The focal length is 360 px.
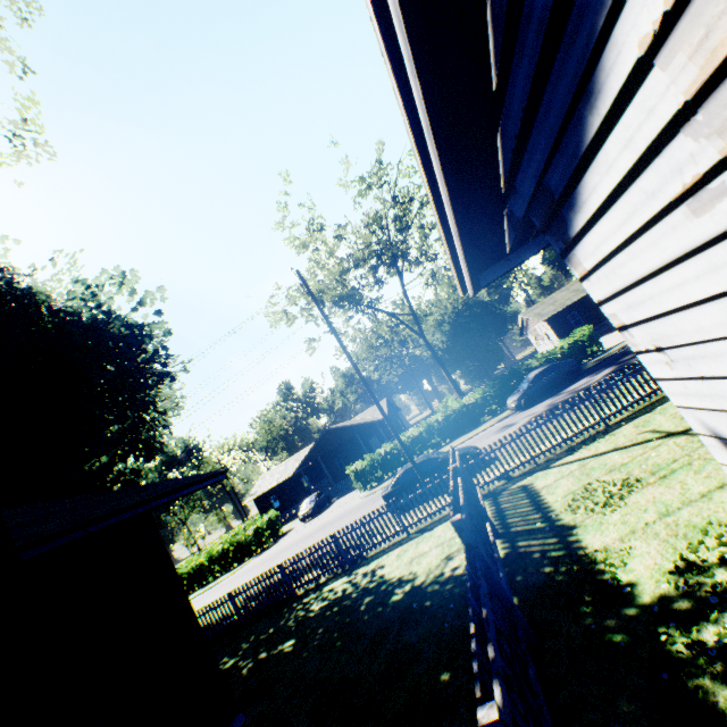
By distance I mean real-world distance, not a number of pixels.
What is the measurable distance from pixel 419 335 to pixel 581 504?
25013mm

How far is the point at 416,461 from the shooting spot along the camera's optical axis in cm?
1622

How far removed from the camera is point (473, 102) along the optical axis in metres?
2.42

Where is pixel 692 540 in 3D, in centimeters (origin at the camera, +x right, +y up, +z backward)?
(472, -254, -522)

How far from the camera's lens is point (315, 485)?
40.8 m

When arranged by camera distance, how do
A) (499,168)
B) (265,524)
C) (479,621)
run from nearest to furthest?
(499,168) < (479,621) < (265,524)

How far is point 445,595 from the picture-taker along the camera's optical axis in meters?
7.54

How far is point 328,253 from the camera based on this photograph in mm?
29094

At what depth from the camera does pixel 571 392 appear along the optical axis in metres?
19.6

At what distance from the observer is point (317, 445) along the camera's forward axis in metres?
39.7

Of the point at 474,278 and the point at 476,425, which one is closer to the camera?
the point at 474,278

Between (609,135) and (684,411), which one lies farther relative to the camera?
(684,411)

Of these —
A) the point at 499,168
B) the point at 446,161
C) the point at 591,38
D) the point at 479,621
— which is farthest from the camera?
the point at 479,621

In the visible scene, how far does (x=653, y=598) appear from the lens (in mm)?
4715

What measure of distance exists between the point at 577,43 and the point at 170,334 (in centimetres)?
1763

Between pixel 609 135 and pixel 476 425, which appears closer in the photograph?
pixel 609 135

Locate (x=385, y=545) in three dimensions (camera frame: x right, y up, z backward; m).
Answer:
(0.80, -6.58, -13.11)

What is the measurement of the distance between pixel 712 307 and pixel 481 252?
2.20 metres

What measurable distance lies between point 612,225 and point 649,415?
36.3ft

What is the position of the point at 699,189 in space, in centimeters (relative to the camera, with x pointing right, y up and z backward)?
(140, 72, -151)

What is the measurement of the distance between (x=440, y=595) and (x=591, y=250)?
25.6 ft

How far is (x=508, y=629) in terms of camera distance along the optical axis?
15.3 ft

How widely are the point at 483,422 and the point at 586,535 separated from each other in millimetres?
21212
